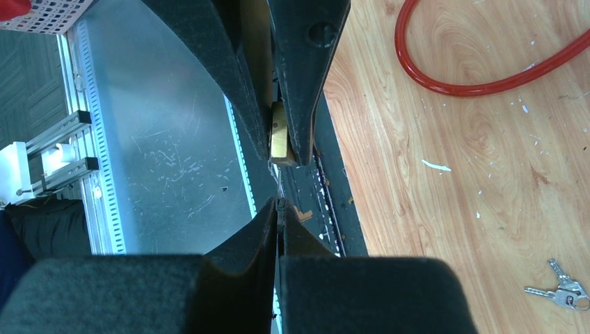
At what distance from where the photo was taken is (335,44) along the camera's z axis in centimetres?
8.6

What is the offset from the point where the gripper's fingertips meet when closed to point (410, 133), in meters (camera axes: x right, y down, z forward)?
(0.153, -0.059, 0.223)

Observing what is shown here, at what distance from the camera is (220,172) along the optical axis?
1.663ft

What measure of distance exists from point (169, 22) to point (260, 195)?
0.40 metres

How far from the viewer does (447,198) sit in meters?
0.35

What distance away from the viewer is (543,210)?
1.026ft

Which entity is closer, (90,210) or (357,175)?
(357,175)

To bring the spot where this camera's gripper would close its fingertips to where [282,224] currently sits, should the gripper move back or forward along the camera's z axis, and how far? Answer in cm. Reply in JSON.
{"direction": "back", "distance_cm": 4.4}

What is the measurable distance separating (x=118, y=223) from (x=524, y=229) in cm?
69.9

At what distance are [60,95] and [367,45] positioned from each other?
2.69 m

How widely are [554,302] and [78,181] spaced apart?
2.887 ft

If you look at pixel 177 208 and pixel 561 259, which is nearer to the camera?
pixel 561 259

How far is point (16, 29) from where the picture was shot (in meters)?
0.65

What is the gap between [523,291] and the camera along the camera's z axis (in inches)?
12.61

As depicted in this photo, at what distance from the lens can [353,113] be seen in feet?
1.33

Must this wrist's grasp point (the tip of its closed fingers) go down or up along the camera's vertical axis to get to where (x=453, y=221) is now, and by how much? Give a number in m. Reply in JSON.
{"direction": "down", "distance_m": 0.047}

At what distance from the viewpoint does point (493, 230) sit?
333mm

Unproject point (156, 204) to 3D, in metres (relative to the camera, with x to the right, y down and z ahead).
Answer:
(-0.263, 0.076, 0.579)

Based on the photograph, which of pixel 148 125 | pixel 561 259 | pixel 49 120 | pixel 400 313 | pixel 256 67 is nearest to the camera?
pixel 400 313

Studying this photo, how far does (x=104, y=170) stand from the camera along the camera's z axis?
657mm

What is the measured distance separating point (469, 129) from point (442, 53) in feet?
0.32

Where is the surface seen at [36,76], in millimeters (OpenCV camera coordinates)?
(-2111, -735, 2446)

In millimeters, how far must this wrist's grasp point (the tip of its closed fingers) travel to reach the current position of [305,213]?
294

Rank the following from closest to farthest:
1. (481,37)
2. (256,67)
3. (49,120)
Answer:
1. (256,67)
2. (481,37)
3. (49,120)

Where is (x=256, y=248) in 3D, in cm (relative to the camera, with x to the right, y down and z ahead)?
(-1.0, 2.3, 8.4)

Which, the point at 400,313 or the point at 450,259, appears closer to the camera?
the point at 400,313

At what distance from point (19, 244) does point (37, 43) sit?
8.090 ft
